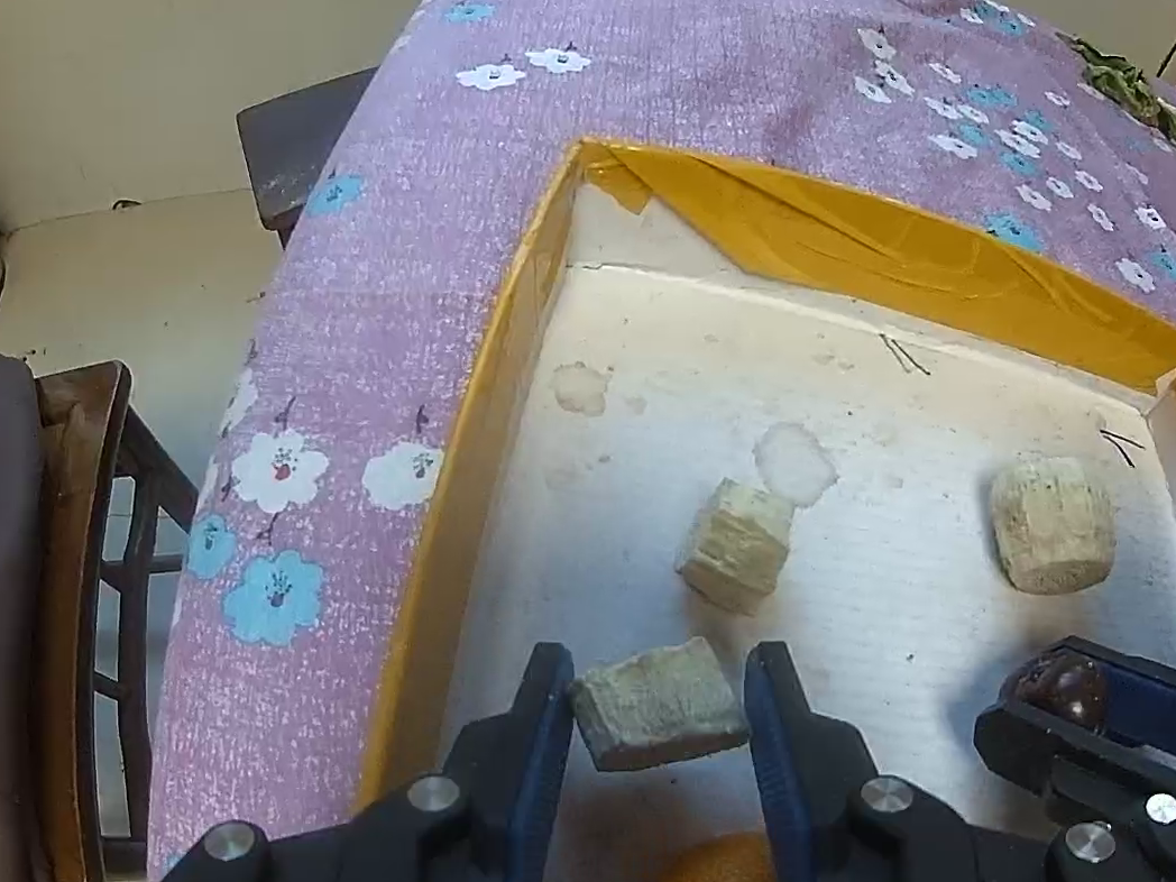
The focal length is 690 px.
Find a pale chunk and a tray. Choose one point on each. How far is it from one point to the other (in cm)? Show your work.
Pale chunk: at (661, 713), depth ≈ 10.2 cm
Tray: at (891, 339), depth ≈ 19.9 cm
Gap across the image ≈ 10.7 cm
Depth gap = 19.9 - 10.2 = 9.7 cm
Straight-line distance = √(gap across the image² + depth gap²) = √(10.7² + 9.7²) = 14.4 cm
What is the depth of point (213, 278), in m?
1.097
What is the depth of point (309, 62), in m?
0.961
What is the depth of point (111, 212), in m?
1.138
